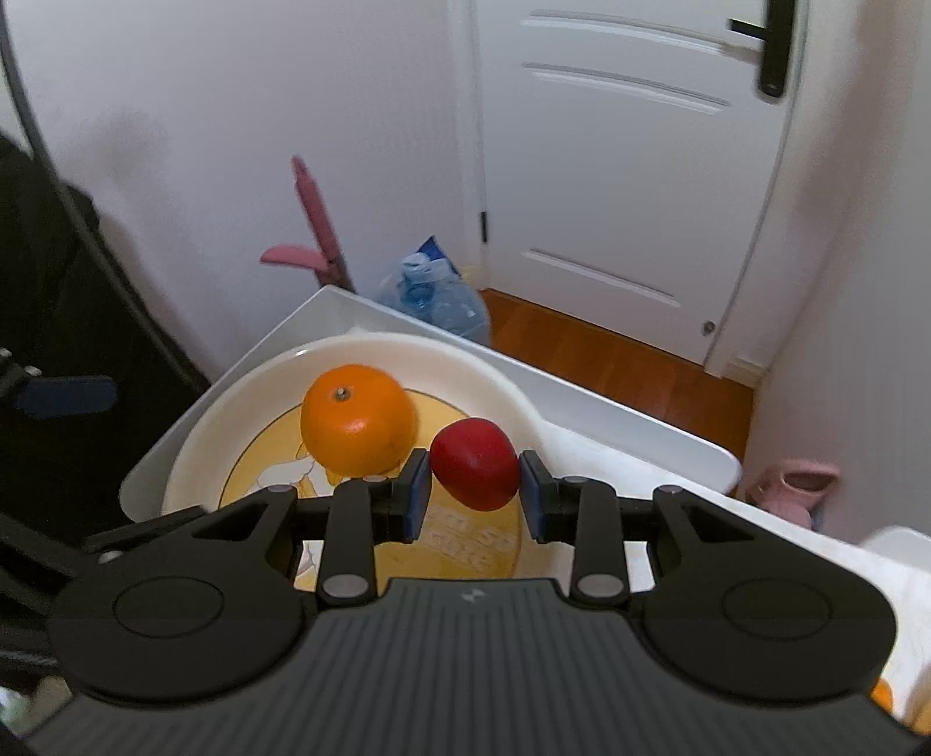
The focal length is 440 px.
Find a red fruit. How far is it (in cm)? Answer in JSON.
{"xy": [476, 464], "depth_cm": 13.1}
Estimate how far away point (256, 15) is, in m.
0.479
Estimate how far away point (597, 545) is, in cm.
6.9
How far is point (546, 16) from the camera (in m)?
0.756
